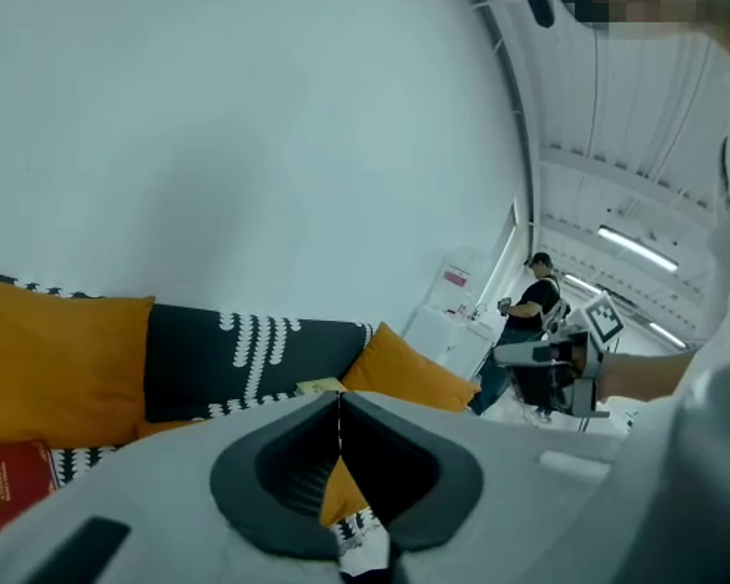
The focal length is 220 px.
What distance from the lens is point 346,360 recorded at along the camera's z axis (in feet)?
3.483

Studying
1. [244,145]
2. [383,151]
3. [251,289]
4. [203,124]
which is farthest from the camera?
[383,151]

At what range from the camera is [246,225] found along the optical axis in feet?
1.872

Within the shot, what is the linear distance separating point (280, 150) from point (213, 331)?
1.890 feet

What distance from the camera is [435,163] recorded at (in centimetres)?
108.3

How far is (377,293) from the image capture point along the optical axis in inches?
46.11

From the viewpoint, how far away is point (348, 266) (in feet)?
3.072

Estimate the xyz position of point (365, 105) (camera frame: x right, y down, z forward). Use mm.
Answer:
(18, -673, 665)

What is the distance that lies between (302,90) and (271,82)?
99mm

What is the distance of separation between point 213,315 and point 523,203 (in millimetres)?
4456

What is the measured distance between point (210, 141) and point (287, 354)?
728 mm

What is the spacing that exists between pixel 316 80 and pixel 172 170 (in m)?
0.499

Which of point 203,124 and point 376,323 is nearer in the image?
point 203,124

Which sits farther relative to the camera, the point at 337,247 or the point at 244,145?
the point at 337,247

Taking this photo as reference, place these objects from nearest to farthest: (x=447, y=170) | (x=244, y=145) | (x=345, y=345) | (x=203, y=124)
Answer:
(x=203, y=124) → (x=244, y=145) → (x=345, y=345) → (x=447, y=170)

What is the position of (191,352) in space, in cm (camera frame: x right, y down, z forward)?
(-49.8, 18.2, 52.4)

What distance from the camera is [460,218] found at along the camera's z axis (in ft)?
5.073

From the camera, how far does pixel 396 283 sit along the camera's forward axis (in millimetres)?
1265

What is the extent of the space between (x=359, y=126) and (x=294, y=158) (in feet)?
0.957

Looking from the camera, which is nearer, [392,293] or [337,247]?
[337,247]

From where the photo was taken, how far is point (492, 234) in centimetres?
234.6

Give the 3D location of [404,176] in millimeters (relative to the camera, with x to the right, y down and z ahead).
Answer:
(188, -528, 956)

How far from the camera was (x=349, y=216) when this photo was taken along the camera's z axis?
831 millimetres
